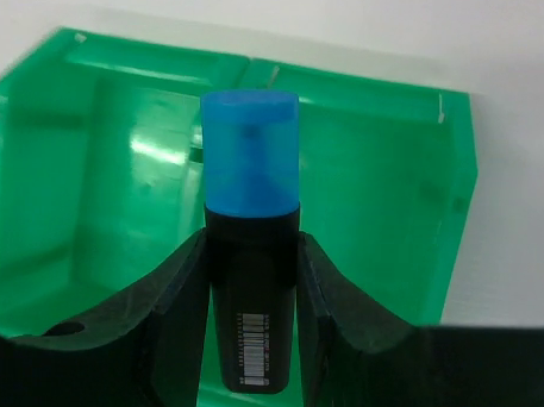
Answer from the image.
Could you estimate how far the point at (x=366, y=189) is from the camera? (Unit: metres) 0.287 metres
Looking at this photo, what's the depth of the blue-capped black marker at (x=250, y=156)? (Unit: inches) 4.8 inches
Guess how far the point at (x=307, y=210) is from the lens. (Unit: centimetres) 29.3 centimetres
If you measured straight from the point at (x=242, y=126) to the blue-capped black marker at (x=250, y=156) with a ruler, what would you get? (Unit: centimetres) 0.8 centimetres
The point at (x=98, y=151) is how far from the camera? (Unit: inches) 12.4 inches
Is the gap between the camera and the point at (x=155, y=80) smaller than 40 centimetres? yes
